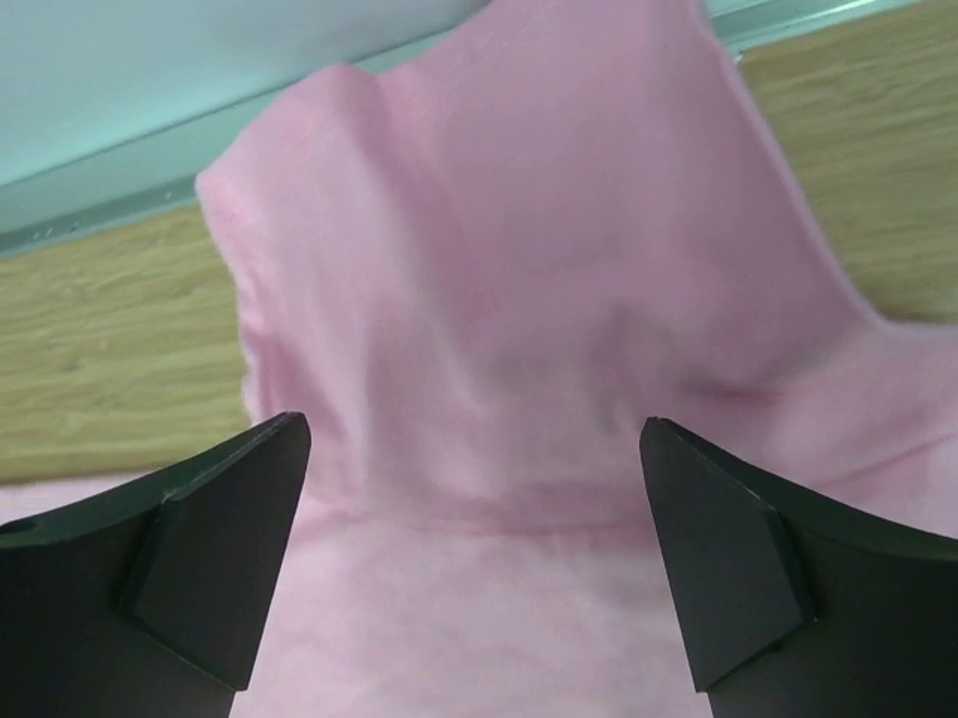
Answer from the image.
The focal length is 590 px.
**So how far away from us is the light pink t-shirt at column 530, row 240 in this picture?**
about 16.5 cm

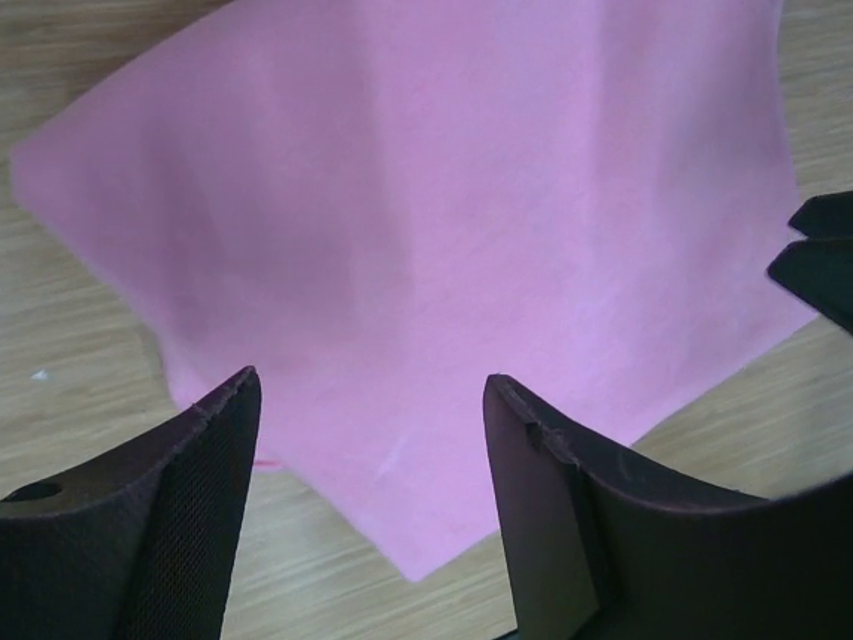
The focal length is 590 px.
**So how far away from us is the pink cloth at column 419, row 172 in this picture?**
about 18.2 cm

